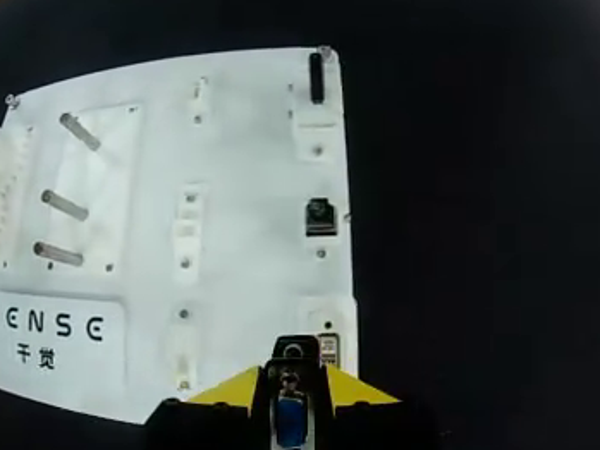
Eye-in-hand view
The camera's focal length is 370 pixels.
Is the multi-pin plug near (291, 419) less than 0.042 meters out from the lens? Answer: no
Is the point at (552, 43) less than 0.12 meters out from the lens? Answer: no
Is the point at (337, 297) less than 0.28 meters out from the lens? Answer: yes
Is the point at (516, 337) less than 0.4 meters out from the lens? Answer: yes
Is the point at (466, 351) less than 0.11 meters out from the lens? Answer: no
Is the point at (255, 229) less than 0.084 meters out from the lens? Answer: no
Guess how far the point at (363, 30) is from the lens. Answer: I'd say 0.255 meters.
